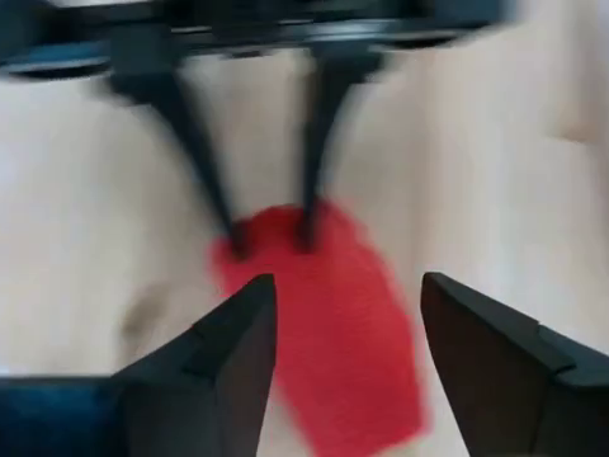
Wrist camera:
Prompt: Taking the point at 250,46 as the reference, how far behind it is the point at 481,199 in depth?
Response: by 8.8 centimeters

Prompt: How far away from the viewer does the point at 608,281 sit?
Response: 21.4 centimeters from the camera.

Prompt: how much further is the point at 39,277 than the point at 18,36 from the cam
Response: 6.9 centimeters more distance.

